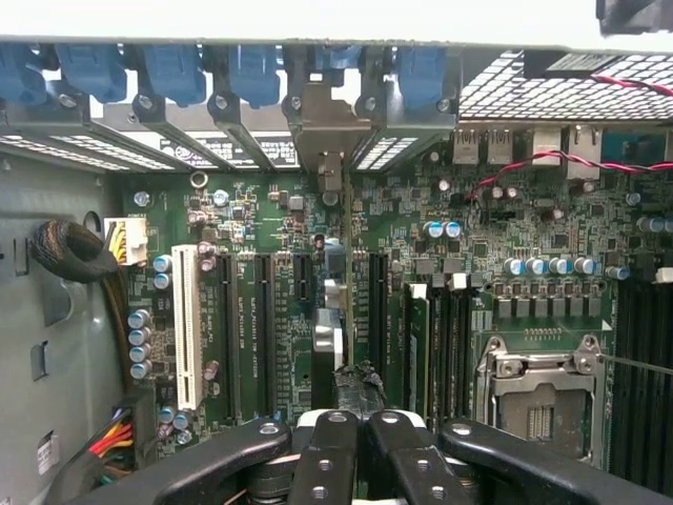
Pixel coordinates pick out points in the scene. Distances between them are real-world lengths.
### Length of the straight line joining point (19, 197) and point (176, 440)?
~14.8 centimetres.

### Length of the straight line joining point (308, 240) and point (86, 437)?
~14.4 centimetres.

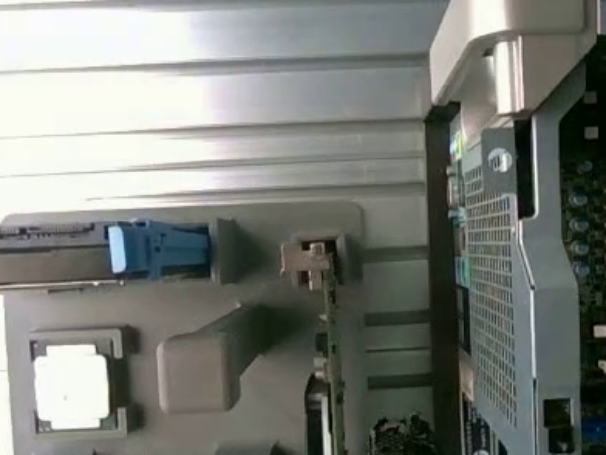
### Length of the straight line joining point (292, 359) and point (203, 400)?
~14.2 centimetres.

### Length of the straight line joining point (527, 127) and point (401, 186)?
~15.6 centimetres.

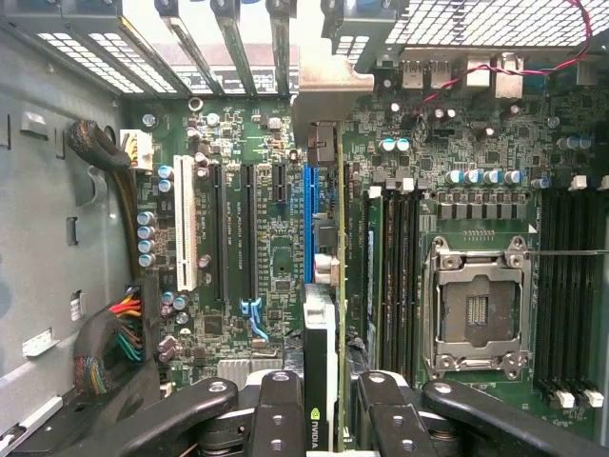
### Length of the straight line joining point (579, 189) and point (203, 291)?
~25.8 centimetres.

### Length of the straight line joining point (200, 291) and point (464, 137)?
~20.6 centimetres.

